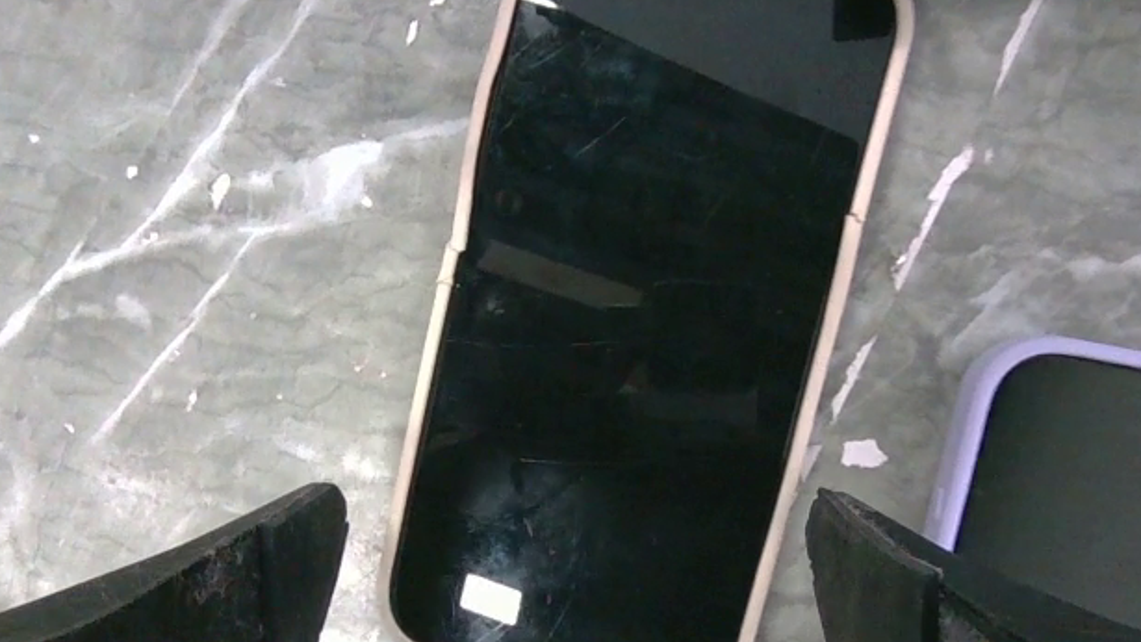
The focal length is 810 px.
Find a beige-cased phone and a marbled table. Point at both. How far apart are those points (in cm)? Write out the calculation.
Beige-cased phone: at (641, 340), depth ≈ 15.5 cm
Marbled table: at (84, 247), depth ≈ 17.3 cm
Difference across the image ≈ 12.2 cm
Depth difference = 17.3 − 15.5 = 1.8 cm
Straight-line distance = √(difference across the image² + depth difference²) = √(12.2² + 1.8²) = 12.3 cm
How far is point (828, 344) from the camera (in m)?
0.15
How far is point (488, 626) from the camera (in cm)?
16.1
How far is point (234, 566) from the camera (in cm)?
10.7
